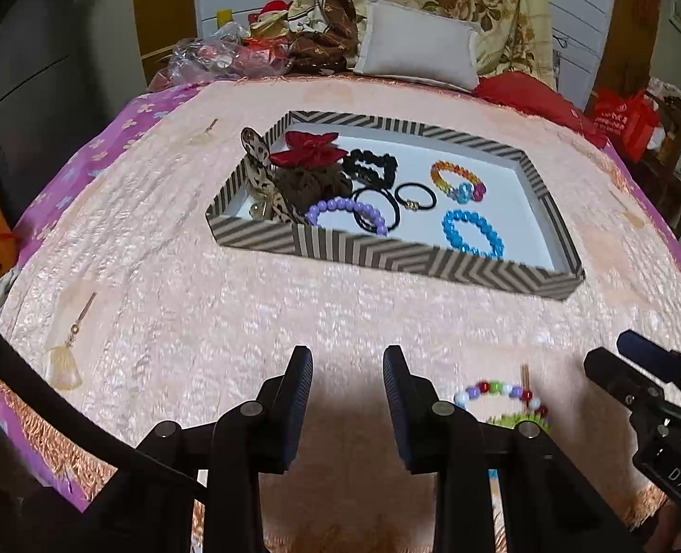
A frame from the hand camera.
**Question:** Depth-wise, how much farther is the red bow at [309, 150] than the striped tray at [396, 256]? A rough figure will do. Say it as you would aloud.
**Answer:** nine centimetres

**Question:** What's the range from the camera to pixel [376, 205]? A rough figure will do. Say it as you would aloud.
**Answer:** twenty-seven centimetres

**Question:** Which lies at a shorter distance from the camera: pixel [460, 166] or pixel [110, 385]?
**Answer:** pixel [110, 385]

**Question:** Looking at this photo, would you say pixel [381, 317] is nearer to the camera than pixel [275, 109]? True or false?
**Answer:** true

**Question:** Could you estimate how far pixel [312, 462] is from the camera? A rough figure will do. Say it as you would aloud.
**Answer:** fourteen centimetres

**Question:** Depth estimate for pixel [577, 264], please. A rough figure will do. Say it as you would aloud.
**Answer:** twenty centimetres

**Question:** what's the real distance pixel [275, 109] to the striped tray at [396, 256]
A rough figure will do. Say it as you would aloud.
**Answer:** forty centimetres

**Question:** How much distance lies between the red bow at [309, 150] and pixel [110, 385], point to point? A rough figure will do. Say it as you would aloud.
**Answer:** thirty centimetres

